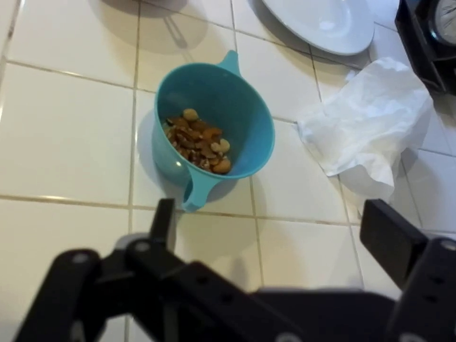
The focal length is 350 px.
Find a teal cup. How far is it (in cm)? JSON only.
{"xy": [244, 119], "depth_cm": 29.4}
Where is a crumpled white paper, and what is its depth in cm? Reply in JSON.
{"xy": [365, 124], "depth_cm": 38.0}
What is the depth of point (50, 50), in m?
0.292
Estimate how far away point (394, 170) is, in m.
0.372
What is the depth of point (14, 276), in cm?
21.7
